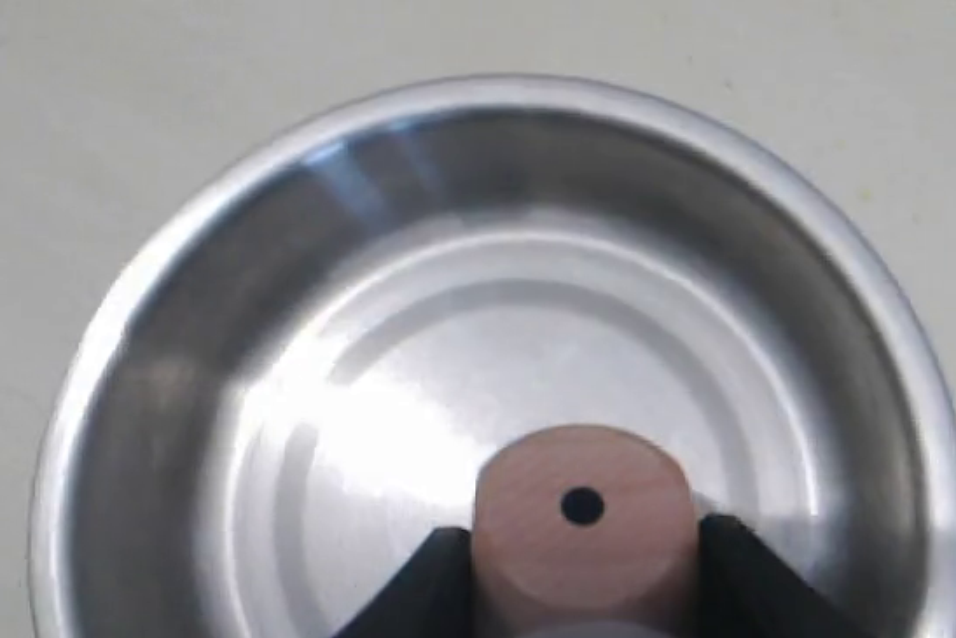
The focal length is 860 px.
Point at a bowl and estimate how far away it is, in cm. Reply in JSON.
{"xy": [460, 266], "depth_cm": 21.6}
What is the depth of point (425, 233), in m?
0.214
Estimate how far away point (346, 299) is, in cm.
21.6
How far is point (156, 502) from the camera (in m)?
0.194
